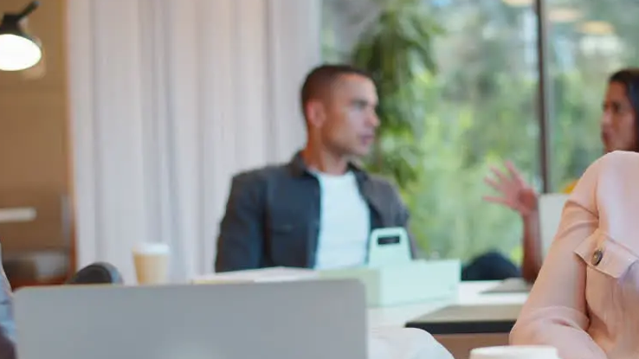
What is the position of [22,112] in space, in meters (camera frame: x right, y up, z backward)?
(-1.40, 0.31, -6.76)

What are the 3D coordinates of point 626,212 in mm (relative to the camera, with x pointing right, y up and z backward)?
(450, -48, -2053)

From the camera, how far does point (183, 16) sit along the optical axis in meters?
7.02

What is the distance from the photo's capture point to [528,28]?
7035 millimetres

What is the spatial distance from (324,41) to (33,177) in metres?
1.62

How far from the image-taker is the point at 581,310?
2070 mm

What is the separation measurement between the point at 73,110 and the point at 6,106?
31 centimetres

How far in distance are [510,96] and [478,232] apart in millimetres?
713

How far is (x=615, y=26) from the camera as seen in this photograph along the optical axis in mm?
6891

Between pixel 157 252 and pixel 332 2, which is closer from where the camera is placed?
pixel 157 252

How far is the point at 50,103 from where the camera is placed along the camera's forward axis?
6.74 metres

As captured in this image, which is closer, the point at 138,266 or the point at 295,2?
the point at 138,266

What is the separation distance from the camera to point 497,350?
1201mm

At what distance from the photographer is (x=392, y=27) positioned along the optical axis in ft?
23.2

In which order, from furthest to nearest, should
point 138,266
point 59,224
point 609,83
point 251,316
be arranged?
point 59,224, point 609,83, point 138,266, point 251,316

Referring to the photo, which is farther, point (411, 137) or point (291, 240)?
point (411, 137)

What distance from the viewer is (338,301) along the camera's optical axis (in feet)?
3.80

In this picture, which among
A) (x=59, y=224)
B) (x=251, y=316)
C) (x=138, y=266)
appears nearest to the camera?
(x=251, y=316)

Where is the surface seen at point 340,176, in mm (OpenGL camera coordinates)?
(73, 12, -4874)

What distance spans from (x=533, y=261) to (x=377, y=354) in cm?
238

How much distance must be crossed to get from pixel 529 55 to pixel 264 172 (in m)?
2.62

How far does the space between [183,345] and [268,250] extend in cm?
354

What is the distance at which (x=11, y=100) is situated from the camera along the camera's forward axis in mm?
6752
